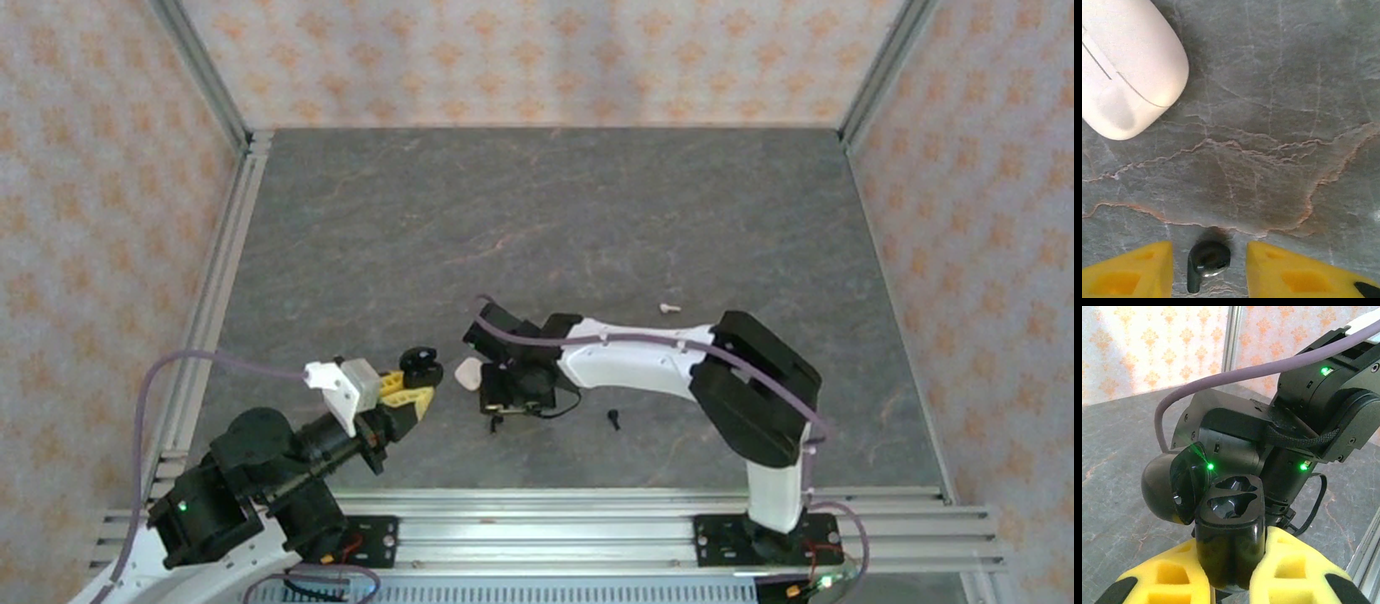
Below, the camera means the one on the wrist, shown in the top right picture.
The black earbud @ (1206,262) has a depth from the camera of 108 mm.
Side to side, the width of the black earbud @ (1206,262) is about 14 mm.
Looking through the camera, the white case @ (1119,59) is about 81 mm away.
